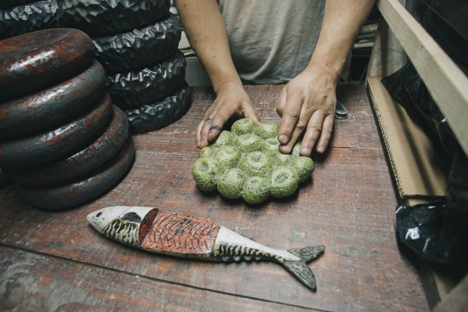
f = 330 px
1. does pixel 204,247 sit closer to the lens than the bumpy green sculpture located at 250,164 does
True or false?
True.
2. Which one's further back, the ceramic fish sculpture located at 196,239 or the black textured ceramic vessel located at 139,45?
The black textured ceramic vessel.
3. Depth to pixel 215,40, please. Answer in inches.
About 31.7 inches.
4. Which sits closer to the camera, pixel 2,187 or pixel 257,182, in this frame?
Pixel 257,182.
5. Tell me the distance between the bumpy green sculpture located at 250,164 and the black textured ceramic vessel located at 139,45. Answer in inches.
About 11.9 inches.
